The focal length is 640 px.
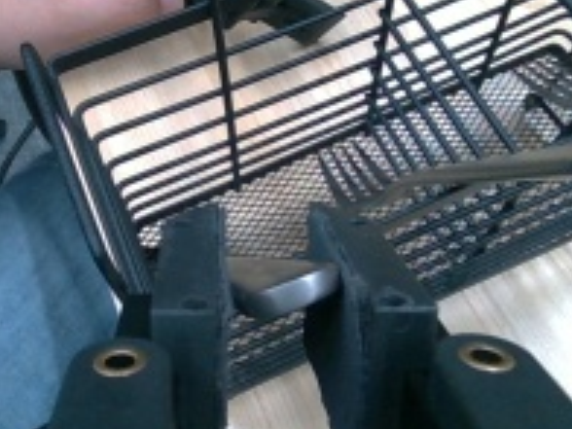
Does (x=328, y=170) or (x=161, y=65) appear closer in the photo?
(x=328, y=170)

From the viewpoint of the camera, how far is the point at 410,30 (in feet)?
1.095

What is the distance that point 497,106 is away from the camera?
0.306m

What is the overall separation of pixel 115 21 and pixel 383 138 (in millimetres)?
138

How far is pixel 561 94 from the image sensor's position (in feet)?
0.971

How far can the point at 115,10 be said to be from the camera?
11.57 inches

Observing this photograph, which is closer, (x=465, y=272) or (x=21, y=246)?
(x=465, y=272)

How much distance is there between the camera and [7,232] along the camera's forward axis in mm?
397

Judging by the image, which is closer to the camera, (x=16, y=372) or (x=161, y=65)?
(x=161, y=65)

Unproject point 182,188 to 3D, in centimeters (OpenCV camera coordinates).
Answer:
(-4.8, -1.2, 28.8)

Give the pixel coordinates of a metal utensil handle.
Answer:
[500, 161]

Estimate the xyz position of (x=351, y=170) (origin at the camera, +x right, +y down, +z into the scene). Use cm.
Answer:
(2.8, -2.0, 29.0)

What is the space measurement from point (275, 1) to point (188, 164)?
0.086 meters

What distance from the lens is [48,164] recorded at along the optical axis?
44.0 centimetres

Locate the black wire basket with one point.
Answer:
[412, 83]

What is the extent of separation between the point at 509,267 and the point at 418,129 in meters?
0.073

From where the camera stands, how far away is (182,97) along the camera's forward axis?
318 millimetres

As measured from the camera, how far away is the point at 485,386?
0.222 ft

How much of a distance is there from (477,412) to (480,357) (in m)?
0.012
